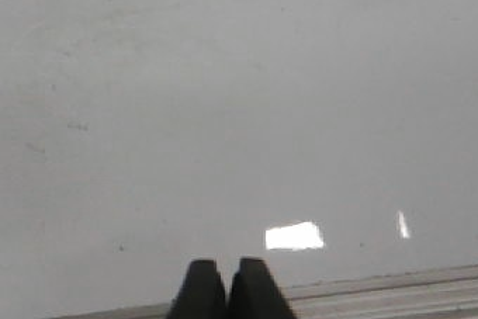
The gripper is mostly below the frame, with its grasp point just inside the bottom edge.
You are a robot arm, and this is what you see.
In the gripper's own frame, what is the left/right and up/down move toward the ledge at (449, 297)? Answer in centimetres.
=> 5.8 cm right, 3.5 cm down
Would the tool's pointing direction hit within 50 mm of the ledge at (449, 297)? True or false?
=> False
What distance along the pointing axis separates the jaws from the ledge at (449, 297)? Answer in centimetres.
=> 5.2 cm
